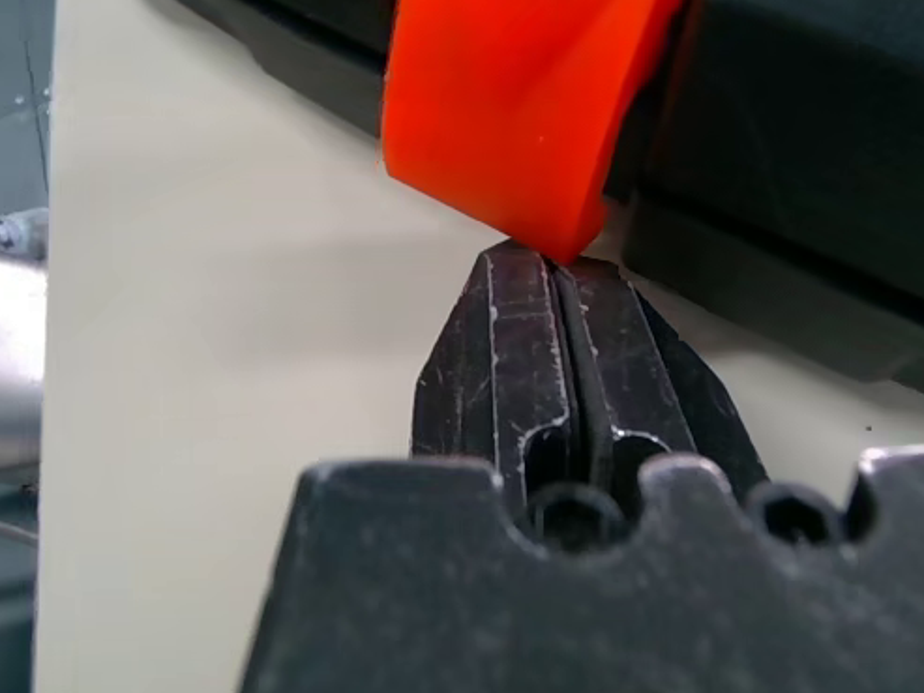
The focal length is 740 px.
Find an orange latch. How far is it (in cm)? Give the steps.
Pixel: (529, 34)
Opposite edges: (394, 32), (624, 112)
Size in pixels = sqrt((624 - 394)^2 + (112 - 32)^2) = 244 px
Actual size: about 2.6 cm
Depth = focal length * actual size / size in pixels = 740 * 2.6 / 244 = 7.9 cm
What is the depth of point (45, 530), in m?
0.104
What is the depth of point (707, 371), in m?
0.069
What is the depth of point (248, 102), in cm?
14.1
